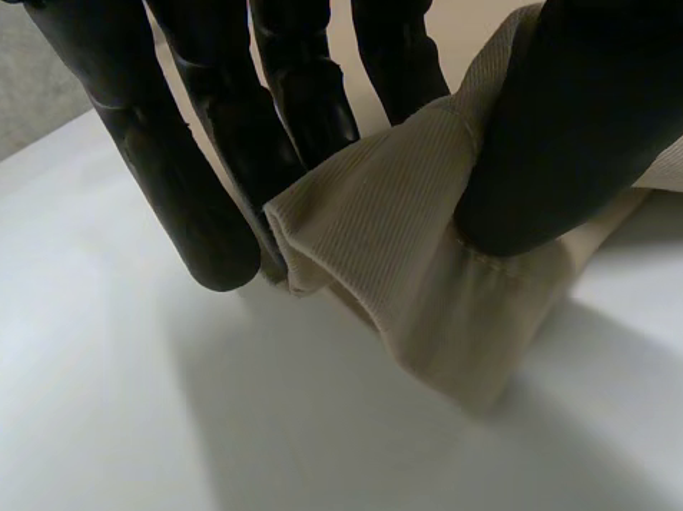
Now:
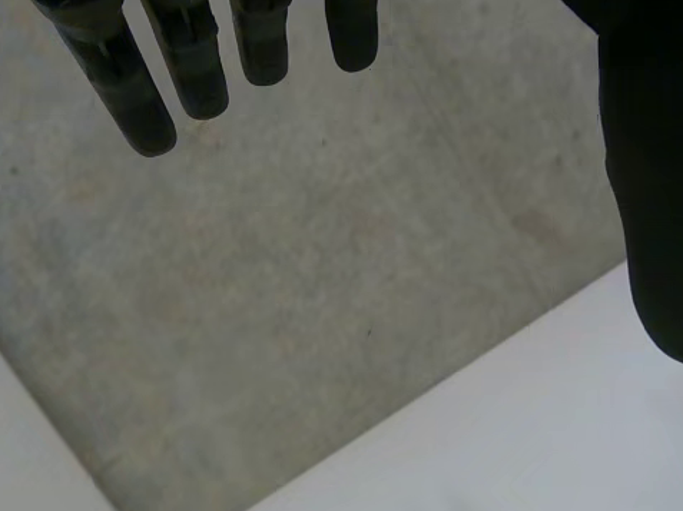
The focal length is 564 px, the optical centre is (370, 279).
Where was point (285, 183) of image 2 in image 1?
out of view
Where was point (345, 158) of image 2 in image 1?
out of view
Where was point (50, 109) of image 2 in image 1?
out of view
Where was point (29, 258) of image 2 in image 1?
out of view
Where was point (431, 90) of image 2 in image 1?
out of view
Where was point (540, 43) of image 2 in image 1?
out of view
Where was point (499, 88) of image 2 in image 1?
out of view
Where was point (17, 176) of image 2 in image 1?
out of view
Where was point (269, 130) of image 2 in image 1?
out of view
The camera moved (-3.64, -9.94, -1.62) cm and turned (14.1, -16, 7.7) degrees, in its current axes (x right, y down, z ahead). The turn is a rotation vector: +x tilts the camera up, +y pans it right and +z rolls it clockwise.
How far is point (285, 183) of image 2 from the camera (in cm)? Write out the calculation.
Same point in image 1: out of view, so can't triangulate
Estimated depth: about 61.6 cm
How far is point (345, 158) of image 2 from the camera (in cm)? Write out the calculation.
Same point in image 1: out of view, so can't triangulate
Estimated depth: about 62.9 cm
